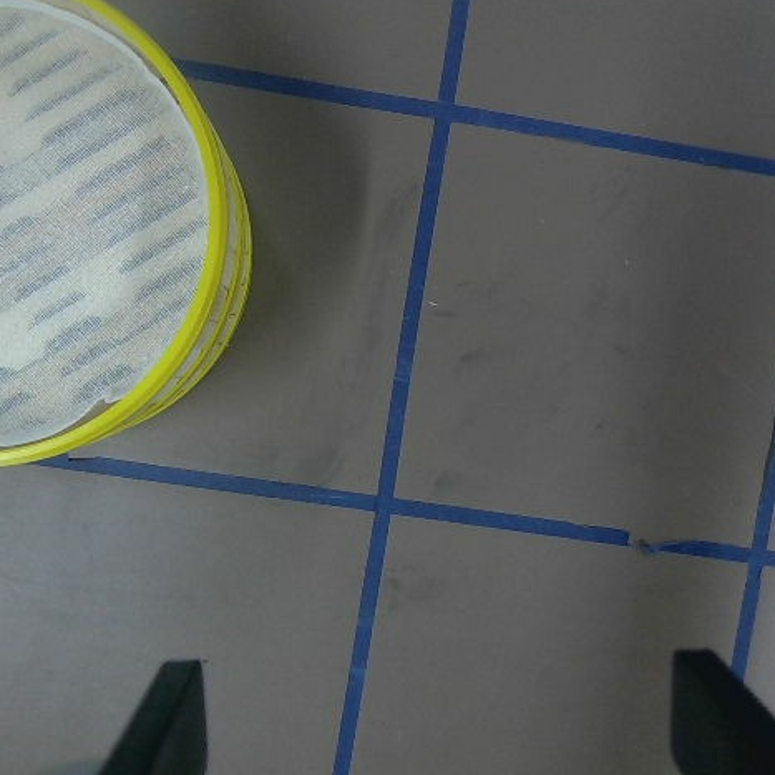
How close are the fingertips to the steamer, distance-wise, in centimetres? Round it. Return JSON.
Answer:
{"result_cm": 30}
